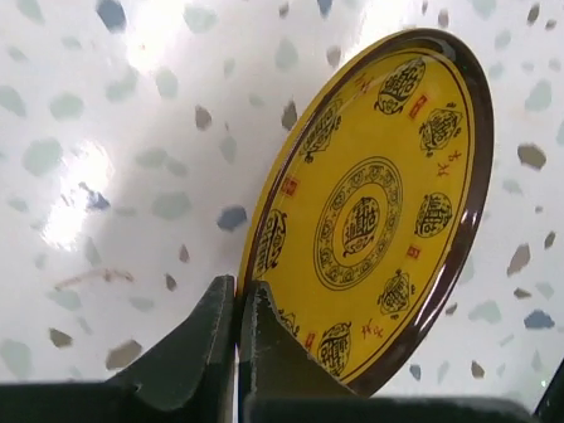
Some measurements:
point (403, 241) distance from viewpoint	22 cm
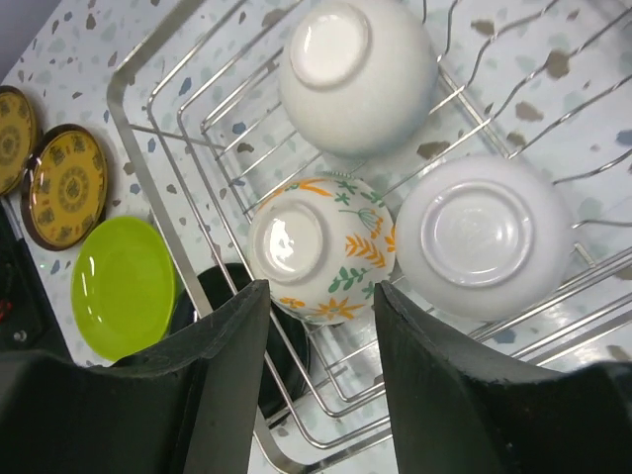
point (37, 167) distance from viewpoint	49 cm
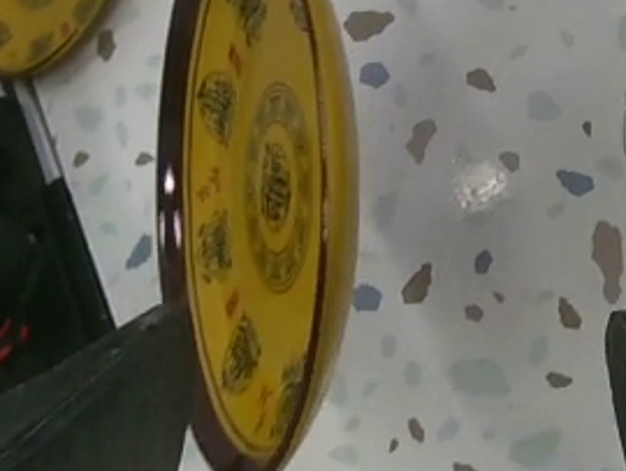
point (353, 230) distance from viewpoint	18 cm
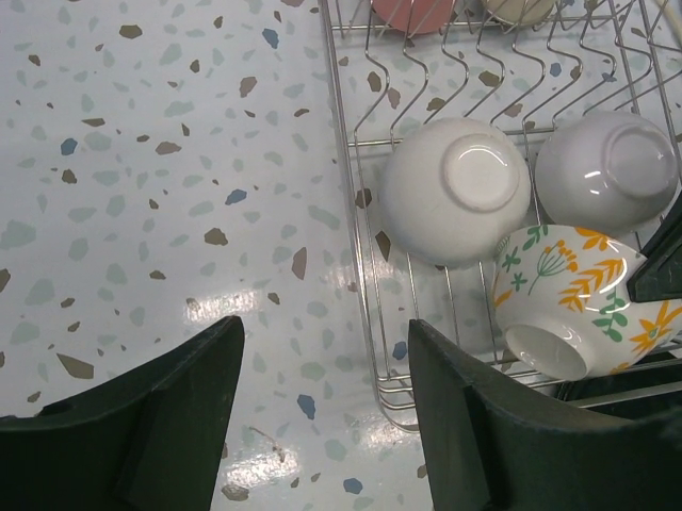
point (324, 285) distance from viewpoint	35 cm
